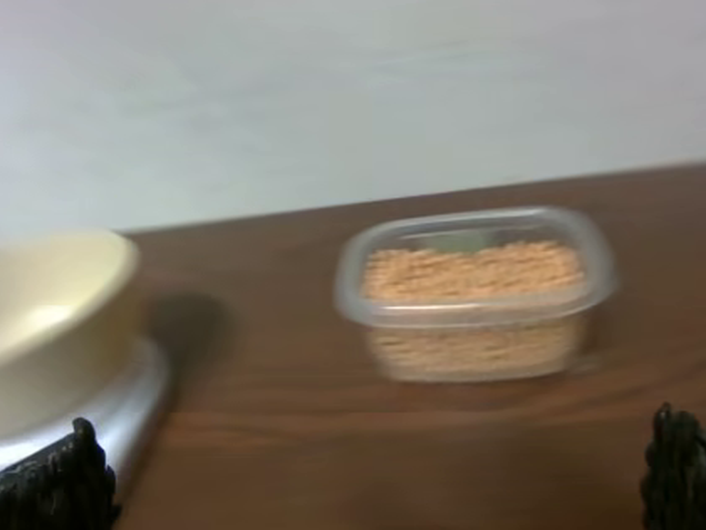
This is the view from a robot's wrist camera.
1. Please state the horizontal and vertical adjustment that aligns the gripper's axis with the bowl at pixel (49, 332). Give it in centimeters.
16.5 cm left / 6.9 cm down
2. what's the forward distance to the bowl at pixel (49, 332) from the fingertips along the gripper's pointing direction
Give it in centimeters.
17.1 cm
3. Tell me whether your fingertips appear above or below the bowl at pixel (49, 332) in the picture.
below
